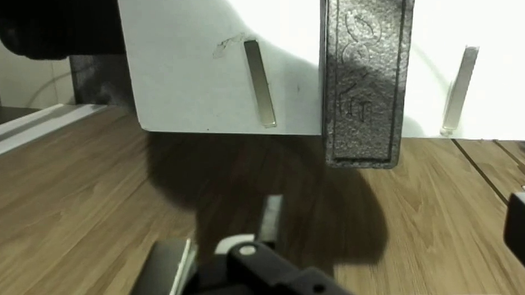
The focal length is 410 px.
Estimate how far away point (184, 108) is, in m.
0.300
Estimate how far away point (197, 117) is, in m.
0.302
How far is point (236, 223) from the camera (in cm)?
57.5
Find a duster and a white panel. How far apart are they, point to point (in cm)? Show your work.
Duster: at (366, 71), depth ≈ 24.5 cm
White panel: at (191, 88), depth ≈ 29.5 cm
Gap across the image ≈ 12.1 cm
Depth gap = 29.5 − 24.5 = 5.0 cm
Straight-line distance = √(gap across the image² + depth gap²) = √(12.1² + 5.0²) = 13.1 cm
